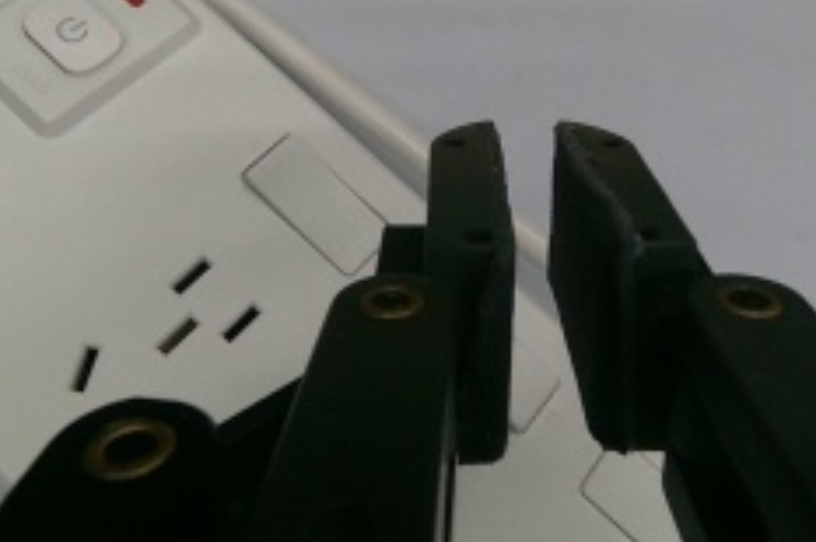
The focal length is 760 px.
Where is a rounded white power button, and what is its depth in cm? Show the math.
Pixel: (68, 26)
Edges: (43, 3), (103, 62)
Size in the image = √((103 − 43)² + (62 − 3)²) = 84 px
Physical size ≈ 1.7 cm
Depth = focal length × physical size / size in the image = 760 × 1.7 / 84 = 15.4 cm
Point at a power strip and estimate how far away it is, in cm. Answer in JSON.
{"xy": [71, 208], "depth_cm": 13.8}
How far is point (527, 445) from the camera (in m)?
0.142
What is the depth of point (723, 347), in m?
0.068
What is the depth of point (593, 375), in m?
0.088
